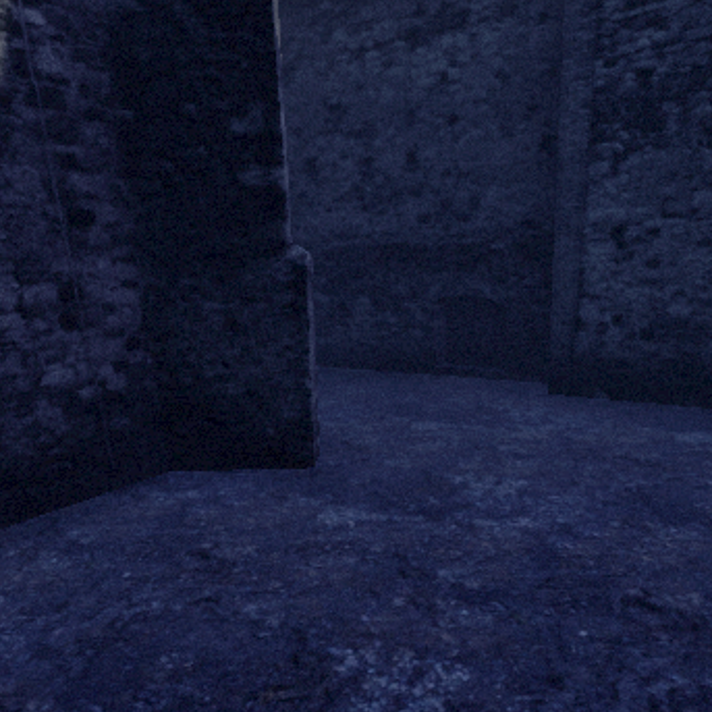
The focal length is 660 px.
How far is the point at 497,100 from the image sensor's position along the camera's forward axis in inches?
448

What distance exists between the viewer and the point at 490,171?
11589mm

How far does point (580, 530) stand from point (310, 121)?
411 inches

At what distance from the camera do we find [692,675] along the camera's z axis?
3341mm

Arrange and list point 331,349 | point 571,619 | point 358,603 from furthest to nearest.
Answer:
point 331,349
point 358,603
point 571,619

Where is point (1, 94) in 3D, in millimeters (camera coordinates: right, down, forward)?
(-2916, -2084, 6052)

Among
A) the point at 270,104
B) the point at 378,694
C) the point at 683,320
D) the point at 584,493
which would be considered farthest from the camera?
the point at 683,320

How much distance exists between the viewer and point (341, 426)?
9.15m

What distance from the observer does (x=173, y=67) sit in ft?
22.4

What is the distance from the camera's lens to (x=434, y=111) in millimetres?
12012

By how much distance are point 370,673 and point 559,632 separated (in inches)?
48.1

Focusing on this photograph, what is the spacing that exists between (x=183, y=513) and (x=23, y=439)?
1.58m

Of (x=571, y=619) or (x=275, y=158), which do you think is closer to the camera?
(x=571, y=619)

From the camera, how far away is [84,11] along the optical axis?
6651mm

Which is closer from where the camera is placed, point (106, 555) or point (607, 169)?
point (106, 555)

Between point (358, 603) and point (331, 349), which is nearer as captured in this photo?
point (358, 603)

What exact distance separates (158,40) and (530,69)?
633 centimetres

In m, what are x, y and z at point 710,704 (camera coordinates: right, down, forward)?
(1.83, 1.79, 3.10)

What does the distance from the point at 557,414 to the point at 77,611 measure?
693cm

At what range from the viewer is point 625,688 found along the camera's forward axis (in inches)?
129

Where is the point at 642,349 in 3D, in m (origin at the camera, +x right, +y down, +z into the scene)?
(4.22, -0.04, 9.74)

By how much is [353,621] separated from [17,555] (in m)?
3.05

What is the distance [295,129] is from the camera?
45.3ft
